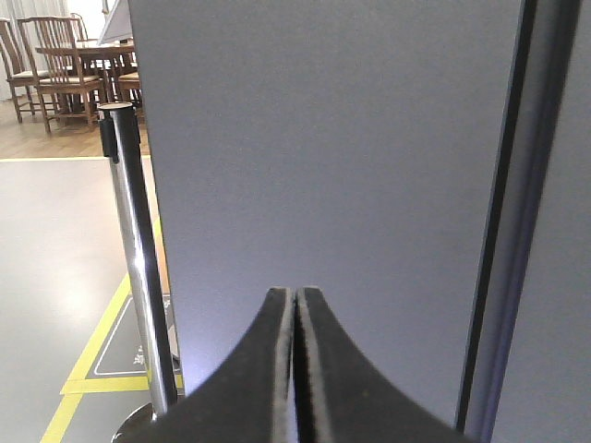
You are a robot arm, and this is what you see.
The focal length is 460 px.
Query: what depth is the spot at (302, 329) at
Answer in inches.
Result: Around 3.8 inches
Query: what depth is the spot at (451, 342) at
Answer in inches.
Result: Around 24.3 inches
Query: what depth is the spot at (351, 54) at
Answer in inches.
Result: Around 18.5 inches
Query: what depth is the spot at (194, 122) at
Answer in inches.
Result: Around 19.6 inches
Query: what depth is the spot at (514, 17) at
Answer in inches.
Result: Around 17.4 inches
